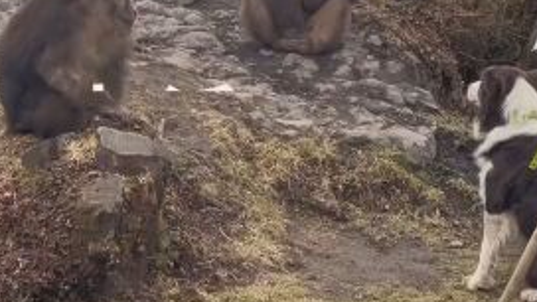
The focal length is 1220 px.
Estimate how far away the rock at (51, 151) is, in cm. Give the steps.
Endpoints: (21, 158), (69, 150)
True span: about 25.0 cm
Span in the image = sqrt((69 - 21)^2 + (158 - 150)^2) = 49 px
Depth = focal length * true span / span in the image = 1220 * 25.0 / 49 = 622.4 cm
